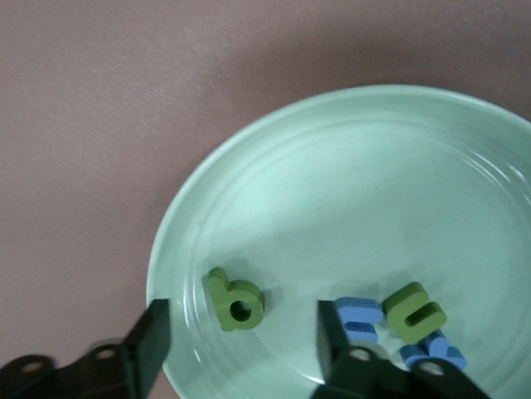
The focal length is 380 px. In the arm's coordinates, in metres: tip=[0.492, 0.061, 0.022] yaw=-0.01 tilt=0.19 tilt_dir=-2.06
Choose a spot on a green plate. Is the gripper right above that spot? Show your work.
Green plate: at (366, 191)
Going straight down, the gripper lands at: (247, 305)
Error right in the image ≈ 0.055 m
Error up in the image ≈ 0.057 m
Image right, in the arm's axes = (cos(yaw), sin(yaw)) = (cos(-0.01), sin(-0.01)) = (1.000, -0.010)
Image up, in the arm's axes = (-sin(yaw), cos(yaw)) = (0.010, 1.000)
Move = error right · image right + error up · image up = 0.055 · (1.000, -0.010) + 0.057 · (0.010, 1.000) = (0.056, 0.056) m
Target = tip + move = (0.492, 0.061) + (0.056, 0.056) = (0.548, 0.117) m
Length of the move = √(0.056² + 0.056²) = 0.079 m
Lined up (within 0.02 m)? 0.079 ≥ 0.02, so no
